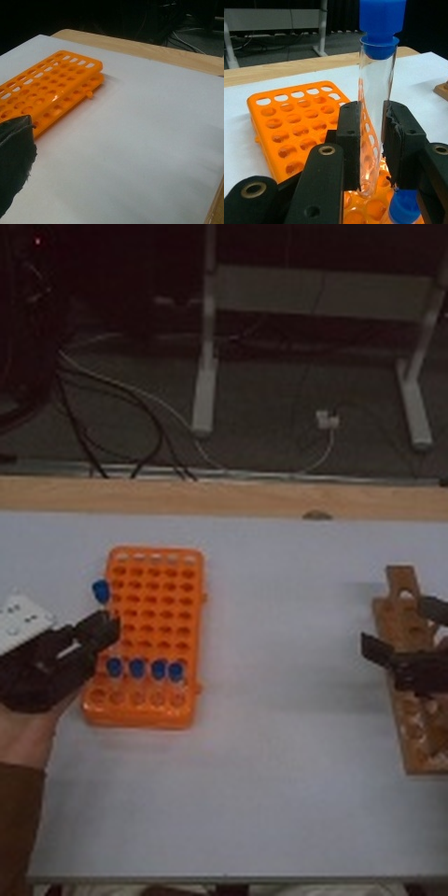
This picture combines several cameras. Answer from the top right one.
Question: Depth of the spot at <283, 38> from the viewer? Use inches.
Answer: 82.8 inches

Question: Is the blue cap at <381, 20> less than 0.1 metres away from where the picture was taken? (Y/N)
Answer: Y

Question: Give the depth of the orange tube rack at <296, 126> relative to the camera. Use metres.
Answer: 0.236 metres

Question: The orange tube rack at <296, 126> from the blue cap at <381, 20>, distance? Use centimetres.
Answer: 19.0 centimetres

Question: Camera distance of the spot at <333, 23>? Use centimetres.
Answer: 227.5 centimetres

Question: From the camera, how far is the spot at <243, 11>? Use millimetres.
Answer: 1469 millimetres

